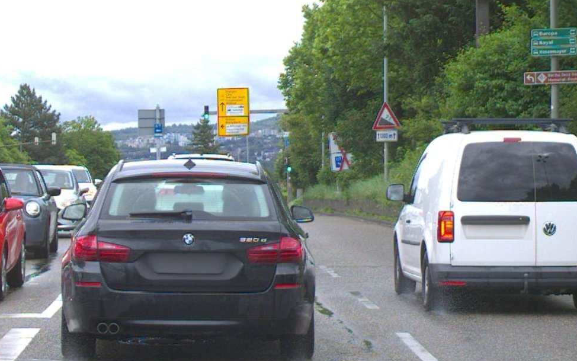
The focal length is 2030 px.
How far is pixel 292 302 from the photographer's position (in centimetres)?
1349

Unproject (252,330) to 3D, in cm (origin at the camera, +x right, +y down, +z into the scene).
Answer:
(-24, 100, 1355)

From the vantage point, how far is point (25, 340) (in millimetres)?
16333

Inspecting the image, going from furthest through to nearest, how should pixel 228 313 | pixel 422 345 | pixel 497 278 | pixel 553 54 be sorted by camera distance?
1. pixel 553 54
2. pixel 497 278
3. pixel 422 345
4. pixel 228 313

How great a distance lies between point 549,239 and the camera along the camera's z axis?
753 inches

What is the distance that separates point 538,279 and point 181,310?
642cm

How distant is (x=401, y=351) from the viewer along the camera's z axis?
1597cm

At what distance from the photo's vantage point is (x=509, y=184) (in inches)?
755

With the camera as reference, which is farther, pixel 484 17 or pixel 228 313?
pixel 484 17

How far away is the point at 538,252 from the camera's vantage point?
62.7 ft

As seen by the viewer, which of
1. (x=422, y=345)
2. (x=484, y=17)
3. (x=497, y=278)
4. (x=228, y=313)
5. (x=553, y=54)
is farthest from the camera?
(x=484, y=17)

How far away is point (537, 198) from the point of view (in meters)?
19.1

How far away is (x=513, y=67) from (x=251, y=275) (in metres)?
26.3

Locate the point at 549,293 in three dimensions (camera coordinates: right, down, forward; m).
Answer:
(2.44, 1.04, 19.02)

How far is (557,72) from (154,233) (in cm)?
2099

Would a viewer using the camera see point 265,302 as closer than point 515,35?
Yes

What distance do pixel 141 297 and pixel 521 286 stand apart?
6.32 metres

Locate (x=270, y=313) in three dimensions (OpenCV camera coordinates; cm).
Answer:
(-12, 88, 1342)

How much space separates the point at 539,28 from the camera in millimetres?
38756

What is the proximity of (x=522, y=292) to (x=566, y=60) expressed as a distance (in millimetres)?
19607

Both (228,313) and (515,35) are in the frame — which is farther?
(515,35)

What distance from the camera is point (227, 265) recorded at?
13.6 metres

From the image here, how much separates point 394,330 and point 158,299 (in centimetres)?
469
